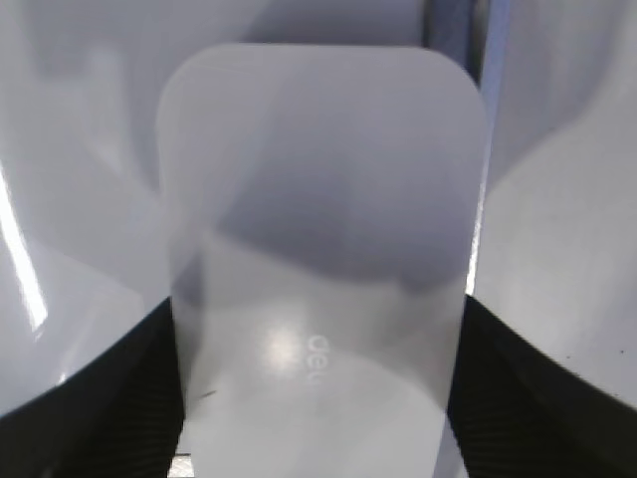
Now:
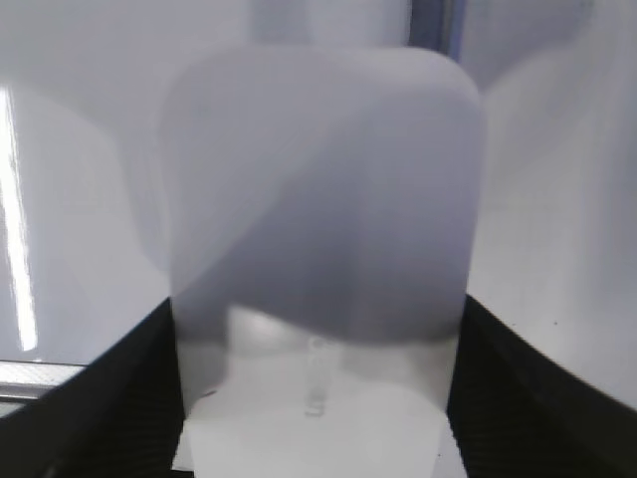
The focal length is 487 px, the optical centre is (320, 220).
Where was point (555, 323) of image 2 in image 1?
[624, 354]
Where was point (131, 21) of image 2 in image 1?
out of view
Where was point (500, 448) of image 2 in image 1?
on the gripper
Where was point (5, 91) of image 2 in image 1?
out of view
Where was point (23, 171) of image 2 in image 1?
out of view
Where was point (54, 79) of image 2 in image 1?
out of view
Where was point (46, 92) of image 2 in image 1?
out of view
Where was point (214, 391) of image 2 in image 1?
moved
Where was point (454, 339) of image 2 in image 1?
on the gripper
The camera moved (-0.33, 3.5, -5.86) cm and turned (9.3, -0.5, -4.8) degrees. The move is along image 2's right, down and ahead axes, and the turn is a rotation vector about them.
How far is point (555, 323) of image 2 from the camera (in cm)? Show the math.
In image 1: (624, 354)
Lens distortion: small
Corrected for the turn = (624, 354) rotated by (-9.3, 0.5, 4.8) degrees = (634, 473)
Shift in y = 473 − 323 = 150 px
Pixels from centre = 473 − 220 = 253 px
Depth = (focal length × move down − pixels from centre × move ahead) ÷ shift = (487 × 3.5 − 253 × (-5.86)) ÷ 150 = (1704.5 − (-1482.58)) ÷ 150 = 3187.08 ÷ 150 = 21.2 cm
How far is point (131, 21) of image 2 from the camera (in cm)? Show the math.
In image 1: out of view, so can't triangulate
Depth ≈ 17.6 cm
